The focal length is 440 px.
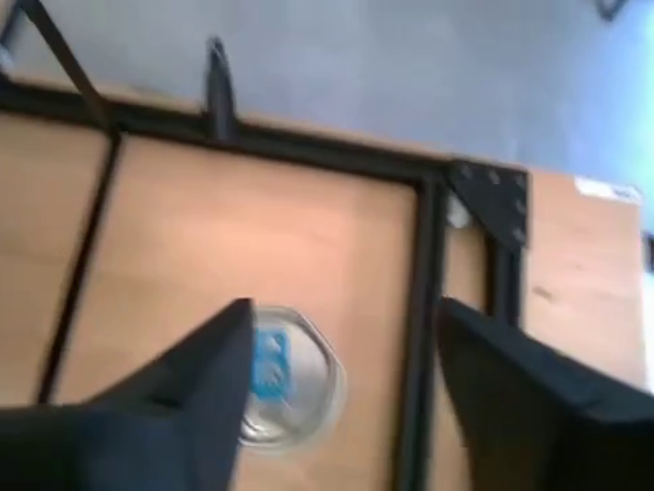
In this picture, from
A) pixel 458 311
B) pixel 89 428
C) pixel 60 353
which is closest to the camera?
pixel 89 428

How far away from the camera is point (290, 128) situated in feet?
1.116

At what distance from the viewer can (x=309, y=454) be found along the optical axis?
28.4 cm

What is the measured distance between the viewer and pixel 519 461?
2.91 inches

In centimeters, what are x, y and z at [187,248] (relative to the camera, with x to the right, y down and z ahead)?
(-9.8, 0.2, 30.5)

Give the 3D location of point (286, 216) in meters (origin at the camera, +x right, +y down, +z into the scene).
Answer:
(-0.030, -0.021, 0.324)

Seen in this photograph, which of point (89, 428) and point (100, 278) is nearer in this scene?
point (89, 428)

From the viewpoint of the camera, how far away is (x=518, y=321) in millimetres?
319

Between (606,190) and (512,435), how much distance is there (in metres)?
0.367

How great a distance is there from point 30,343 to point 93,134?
15.2 cm

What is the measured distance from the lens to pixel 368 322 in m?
0.314

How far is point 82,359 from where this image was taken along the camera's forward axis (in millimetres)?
274

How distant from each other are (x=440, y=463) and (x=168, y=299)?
210mm

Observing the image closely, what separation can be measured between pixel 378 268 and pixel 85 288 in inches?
8.02

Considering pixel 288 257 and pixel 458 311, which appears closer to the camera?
pixel 458 311

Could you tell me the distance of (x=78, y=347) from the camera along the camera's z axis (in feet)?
0.905

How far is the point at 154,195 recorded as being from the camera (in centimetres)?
31.1

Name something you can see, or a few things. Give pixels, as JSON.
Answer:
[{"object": "blue-marked can", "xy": [279, 374]}]
